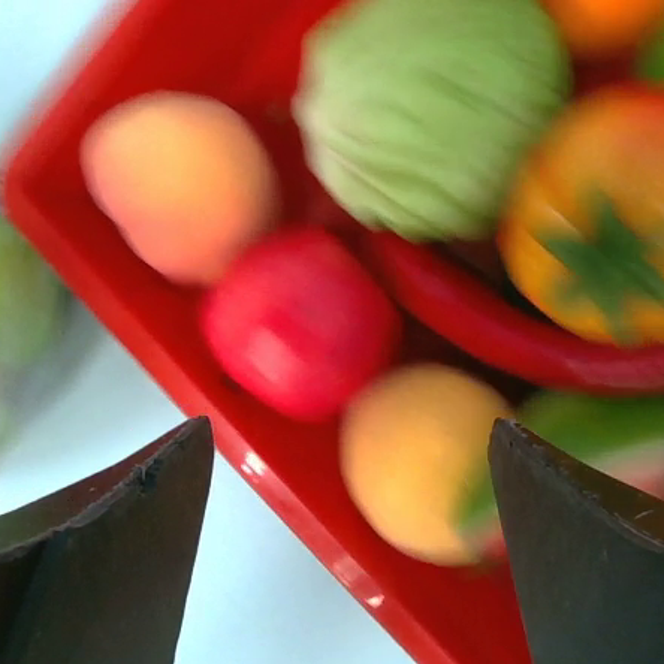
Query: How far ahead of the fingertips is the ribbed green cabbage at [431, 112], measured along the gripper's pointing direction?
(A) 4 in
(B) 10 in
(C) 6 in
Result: A
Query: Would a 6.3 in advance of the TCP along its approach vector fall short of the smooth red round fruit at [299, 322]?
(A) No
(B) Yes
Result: A
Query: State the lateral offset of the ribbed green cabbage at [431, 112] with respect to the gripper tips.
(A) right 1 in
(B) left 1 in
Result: A
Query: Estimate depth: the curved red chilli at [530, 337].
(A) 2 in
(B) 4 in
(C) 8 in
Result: C
